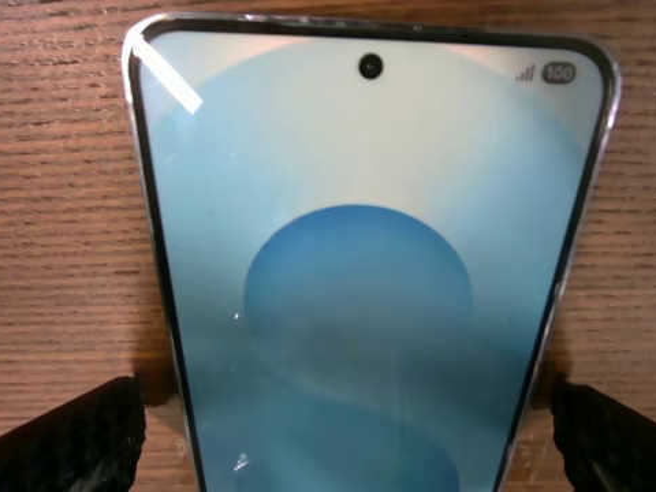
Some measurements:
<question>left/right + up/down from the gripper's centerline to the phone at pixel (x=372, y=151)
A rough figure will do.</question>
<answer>right: 0.00m; up: 0.05m</answer>
